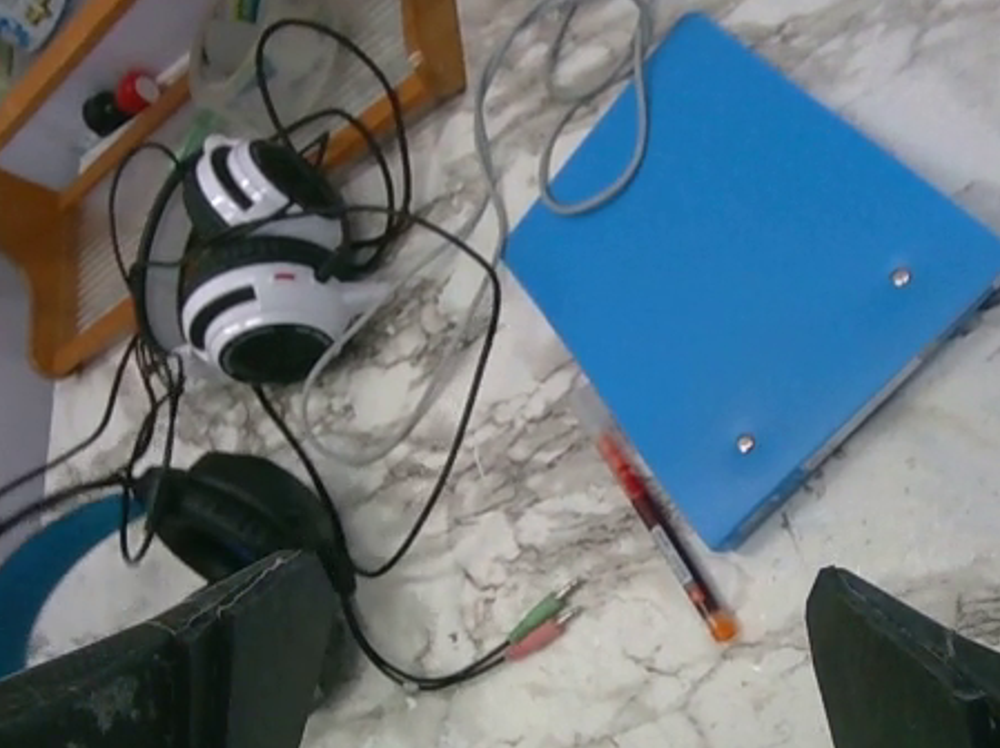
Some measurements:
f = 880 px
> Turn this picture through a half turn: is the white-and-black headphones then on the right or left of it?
right
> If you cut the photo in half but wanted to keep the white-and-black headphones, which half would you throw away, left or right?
right
